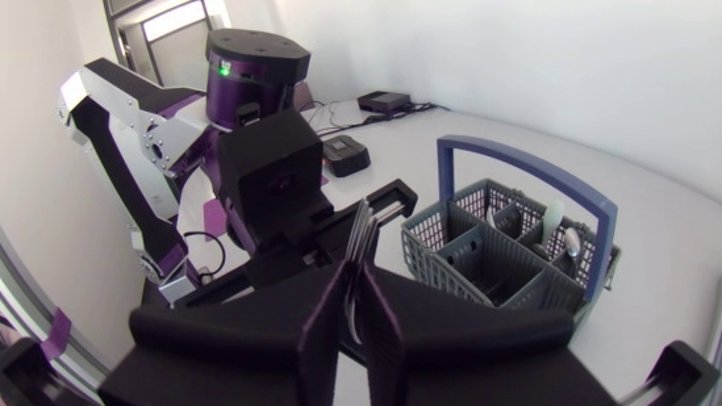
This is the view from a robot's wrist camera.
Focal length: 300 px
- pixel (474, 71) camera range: 33.1 in
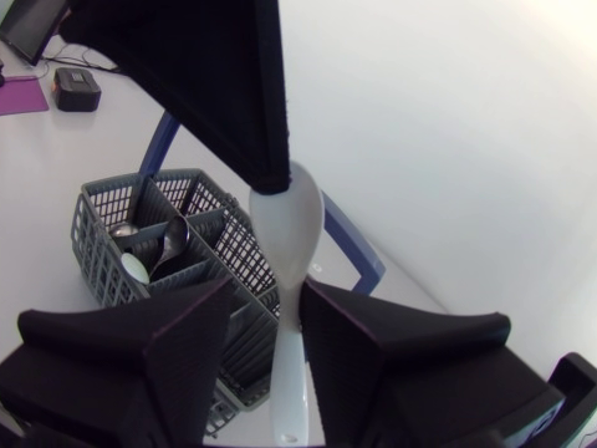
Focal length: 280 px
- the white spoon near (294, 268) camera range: 4.0 in
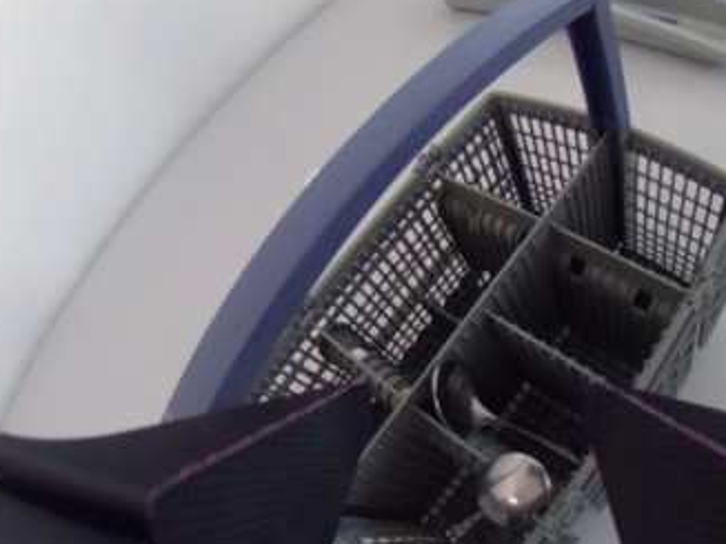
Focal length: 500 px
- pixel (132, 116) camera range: 22.9 in
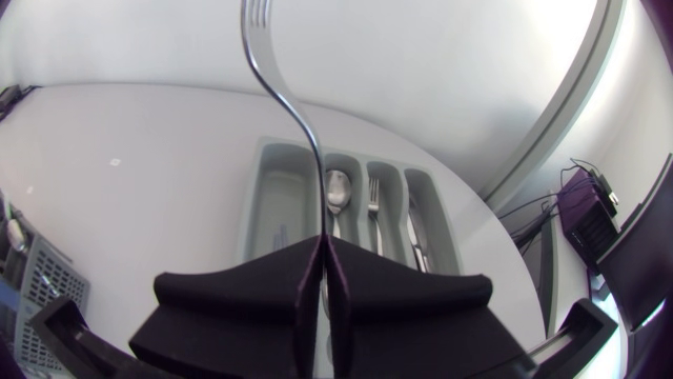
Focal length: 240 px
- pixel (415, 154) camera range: 20.4 in
